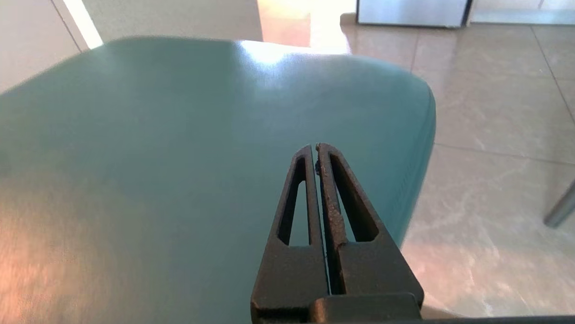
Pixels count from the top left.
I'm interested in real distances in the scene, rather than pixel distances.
distance from pixel x=565, y=76 to pixel x=318, y=41? Roughly 1.216 m.
Check if pixel x=389, y=148 is closer to camera than pixel x=318, y=41. Yes
Say the depth of pixel x=417, y=232. Somewhere near 0.826 m.
How far away from the viewer does pixel x=135, y=87 sit? Somewhere near 0.300 m.
Pixel x=565, y=76 and pixel x=574, y=163: which is further from the camera? The more distant is pixel x=565, y=76.
Pixel x=77, y=149 — depth? It's roughly 0.243 m from the lens.
